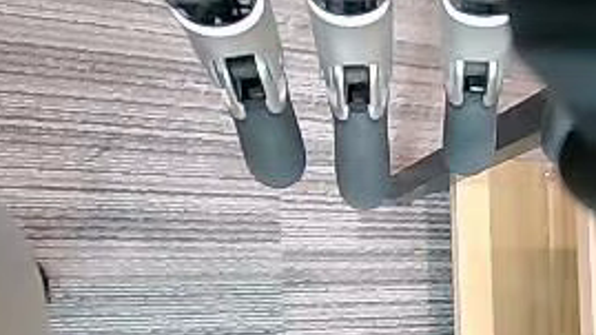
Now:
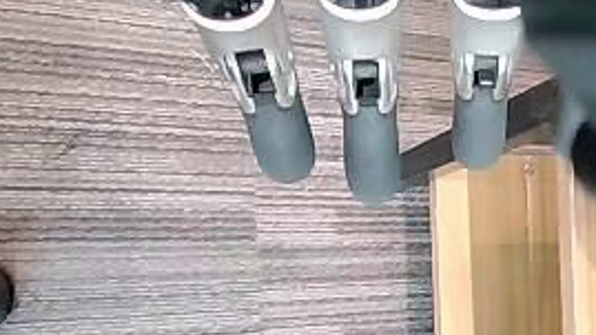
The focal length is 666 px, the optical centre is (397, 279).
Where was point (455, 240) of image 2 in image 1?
[476, 246]
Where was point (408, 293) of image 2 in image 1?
[429, 300]
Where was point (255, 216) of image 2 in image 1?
[280, 219]
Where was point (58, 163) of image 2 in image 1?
[92, 164]
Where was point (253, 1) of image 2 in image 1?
on the gripper
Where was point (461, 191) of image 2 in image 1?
[483, 198]
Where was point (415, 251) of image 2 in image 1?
[436, 257]
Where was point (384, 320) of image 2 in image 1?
[405, 325]
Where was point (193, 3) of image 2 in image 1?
on the gripper
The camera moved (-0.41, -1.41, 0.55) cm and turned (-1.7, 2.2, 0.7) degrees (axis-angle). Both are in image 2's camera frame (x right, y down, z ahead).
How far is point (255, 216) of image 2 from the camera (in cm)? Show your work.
Same point in image 1: (280, 219)
Lens distortion: small
Without the rotation = (280, 219) rotated by (1.7, -2.2, -0.7) degrees = (252, 200)
Disparity in y = 200 − 216 = -16 px
Pixels from centre = 200 − 279 = -79 px
Depth = (focal length × move down − pixels from centre × move ahead) ÷ disparity = (666 × (-1.41) − (-79) × 0.55) ÷ (-16) = (-939.06 − (-43.45)) ÷ (-16) = -895.61 ÷ (-16) = 56.0 cm
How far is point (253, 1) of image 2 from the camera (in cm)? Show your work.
Same point in image 1: it moves with the camera, so can't triangulate
Estimated depth ≈ 11.4 cm
